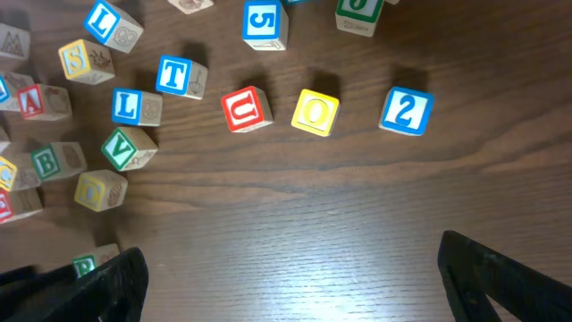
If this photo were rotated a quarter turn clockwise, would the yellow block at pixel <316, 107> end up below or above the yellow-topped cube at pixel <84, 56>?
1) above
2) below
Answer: 2
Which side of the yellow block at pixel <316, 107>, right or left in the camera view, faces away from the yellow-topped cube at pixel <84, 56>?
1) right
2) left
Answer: 1
